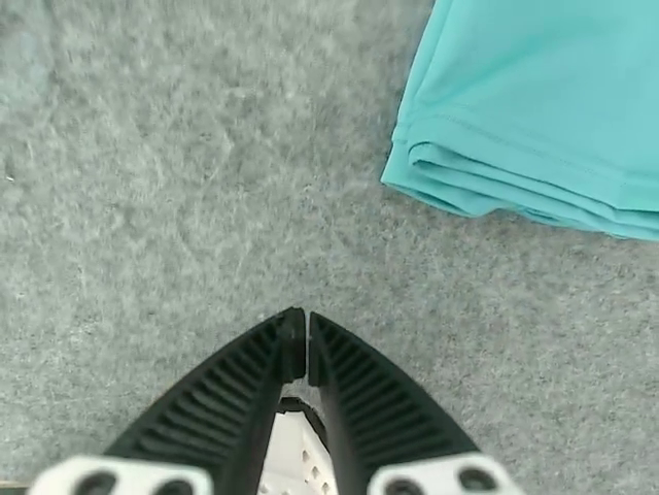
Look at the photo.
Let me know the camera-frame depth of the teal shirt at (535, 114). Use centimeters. 20 centimeters
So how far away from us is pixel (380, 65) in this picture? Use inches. 8 inches
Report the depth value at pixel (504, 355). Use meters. 0.25 meters
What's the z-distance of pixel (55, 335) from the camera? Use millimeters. 232 millimeters
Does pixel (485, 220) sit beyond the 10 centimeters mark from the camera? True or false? true
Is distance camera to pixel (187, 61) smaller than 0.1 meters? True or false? false
